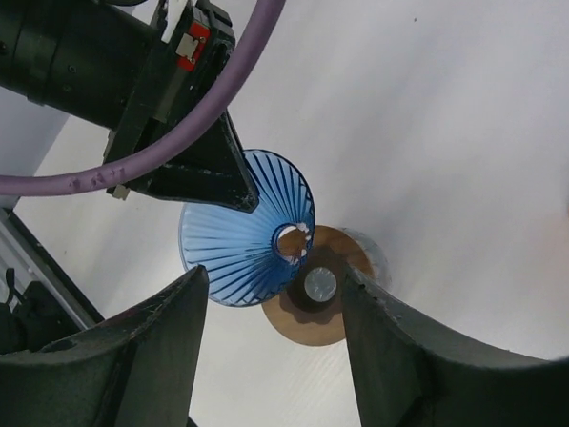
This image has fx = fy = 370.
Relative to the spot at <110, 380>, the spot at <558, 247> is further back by 27.7cm.
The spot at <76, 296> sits 54.9cm from the camera.
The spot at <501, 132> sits 37.3cm from the camera.
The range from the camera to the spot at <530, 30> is 38.1cm.
